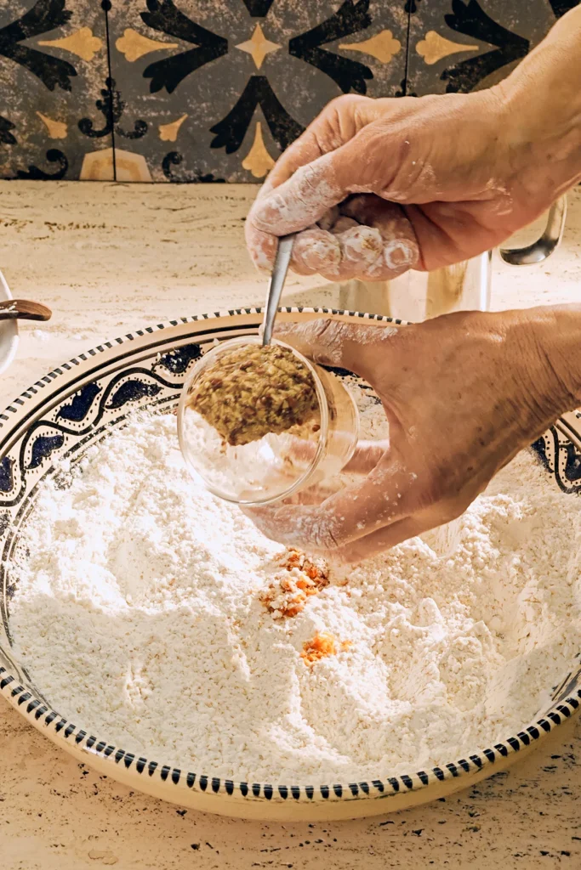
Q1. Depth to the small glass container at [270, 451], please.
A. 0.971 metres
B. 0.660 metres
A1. B.

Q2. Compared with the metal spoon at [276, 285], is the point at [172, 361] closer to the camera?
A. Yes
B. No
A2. B.

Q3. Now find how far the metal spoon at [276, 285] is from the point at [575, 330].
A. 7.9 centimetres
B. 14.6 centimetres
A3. B.

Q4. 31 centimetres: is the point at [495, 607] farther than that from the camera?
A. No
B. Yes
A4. B.

